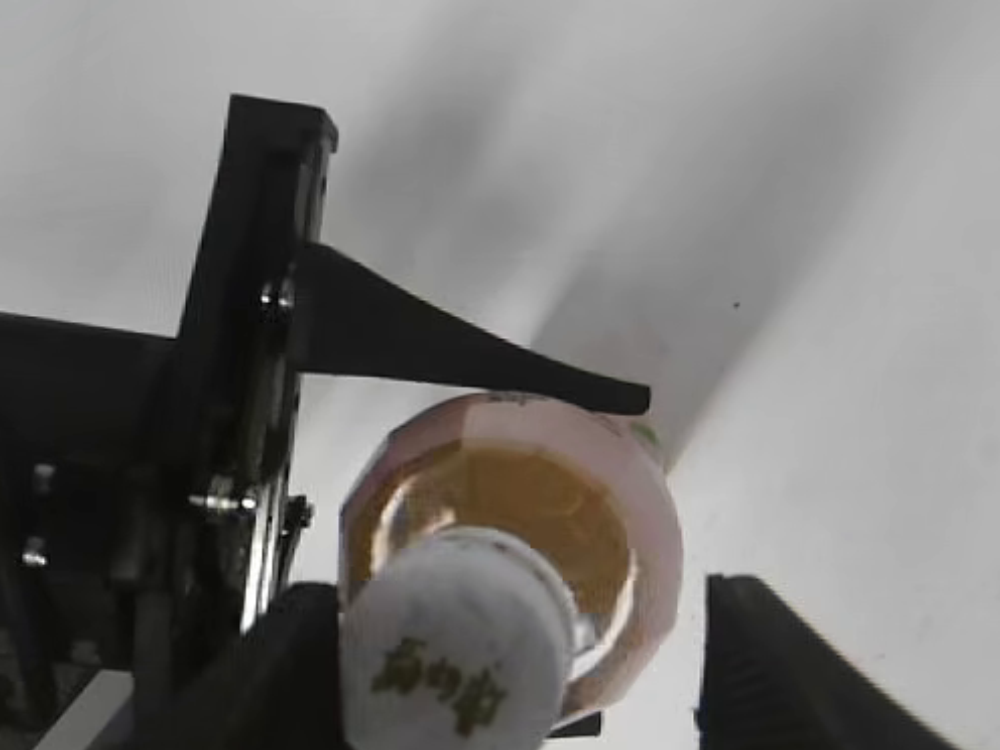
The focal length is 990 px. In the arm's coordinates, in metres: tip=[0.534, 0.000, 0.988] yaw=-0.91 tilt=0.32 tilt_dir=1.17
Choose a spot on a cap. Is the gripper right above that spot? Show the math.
Cap: pixel (460, 634)
Where the gripper would land: (525, 654)
Error right in the image: about -0.007 m
Error up in the image: about 0.004 m
Image right, in the arm's axes = (cos(yaw), sin(yaw)) = (cos(-0.91), sin(-0.91)) = (0.614, -0.790)
Image up, in the arm's axes = (-sin(yaw), cos(yaw)) = (0.790, 0.614)
Move = error right * image right + error up * image up = -0.007 * (0.614, -0.790) + 0.004 * (0.790, 0.614) = (-0.001, 0.008) m
New position = tip + move = (0.534, 0.000) + (-0.001, 0.008) = (0.533, 0.008) m
Distance to move = sqrt((-0.001)^2 + 0.008^2) = 0.008 m
Lined up (within 0.02 m)? 0.008 < 0.02, so yes
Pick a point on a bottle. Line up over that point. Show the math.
Bottle: pixel (511, 579)
Where the gripper would land: (525, 654)
Error right in the image: about -0.001 m
Error up in the image: about 0.010 m
Image right, in the arm's axes = (cos(yaw), sin(yaw)) = (cos(-0.91), sin(-0.91)) = (0.614, -0.790)
Image up, in the arm's axes = (-sin(yaw), cos(yaw)) = (0.790, 0.614)
Move = error right * image right + error up * image up = -0.001 * (0.614, -0.790) + 0.010 * (0.790, 0.614) = (0.007, 0.007) m
New position = tip + move = (0.534, 0.000) + (0.007, 0.007) = (0.541, 0.007) m
Distance to move = sqrt(0.007^2 + 0.007^2) = 0.010 m
Lined up to begin with (within 0.02 m)? 0.010 < 0.02, so yes
